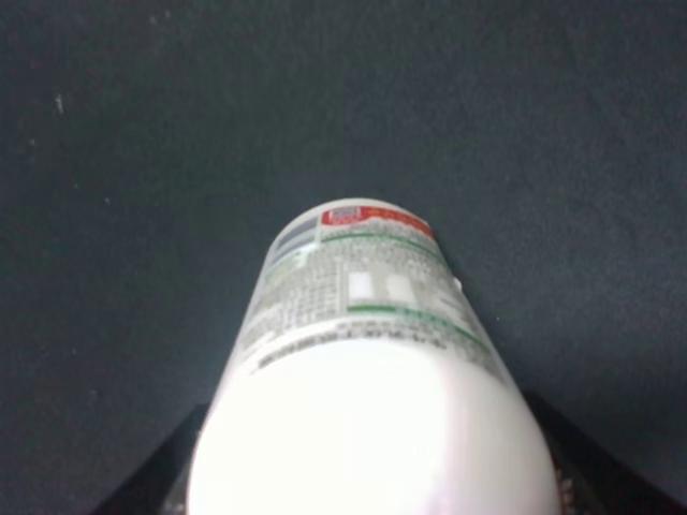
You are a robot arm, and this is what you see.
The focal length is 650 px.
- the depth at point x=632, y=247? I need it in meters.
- 0.199 m.
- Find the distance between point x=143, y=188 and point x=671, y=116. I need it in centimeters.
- 15.2 cm.
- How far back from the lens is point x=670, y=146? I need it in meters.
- 0.189 m.
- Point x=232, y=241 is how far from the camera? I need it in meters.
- 0.196 m.
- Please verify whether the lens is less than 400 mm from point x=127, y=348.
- Yes.
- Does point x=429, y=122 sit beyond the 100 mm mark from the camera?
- Yes.
